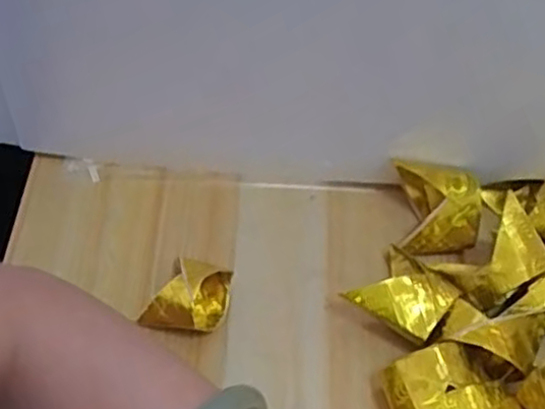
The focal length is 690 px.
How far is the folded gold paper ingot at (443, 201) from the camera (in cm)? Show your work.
Edges: (431, 163), (431, 255)
Real size: about 5.2 cm
Size in pixels = 255 - 163 = 92 px
Distance from the camera = focal length * real size / size in pixels = 690 * 5.2 / 92 = 39.0 cm
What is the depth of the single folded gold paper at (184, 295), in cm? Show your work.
Edges: (142, 310), (227, 310)
Real size: about 4.5 cm
Size in pixels = 227 - 142 = 85 px
Distance from the camera = focal length * real size / size in pixels = 690 * 4.5 / 85 = 36.5 cm
